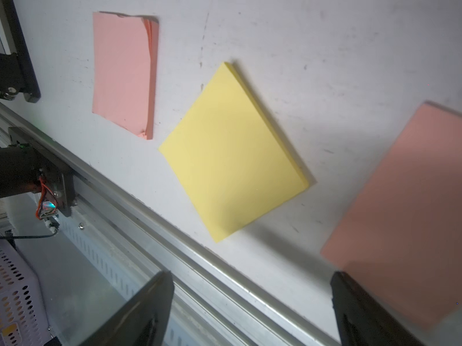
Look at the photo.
### If the robot kept only the right half of the image, would the pink note located at (125, 36) still be visible?
no

### If a bug swapped left and right in a detector, which object would it wrongly call the right one, the yellow sticky note located at (231, 161) or the pink note located at (125, 36)?
the pink note

